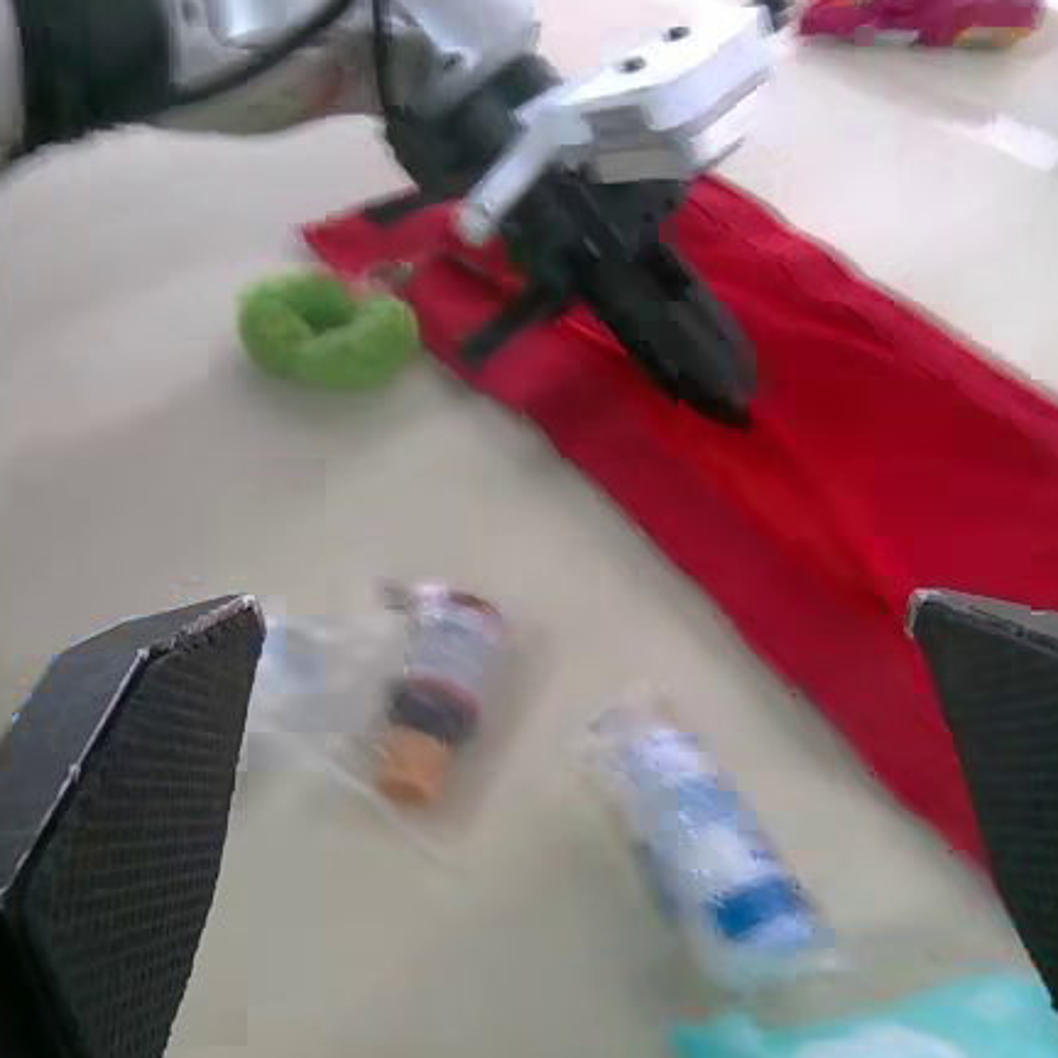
Would taping a card over the left half of the image leave the green ball mostly uncovered? no
If the hand sits mid-frame, which side of it, right or left, has more room to spare because of the green ball? right
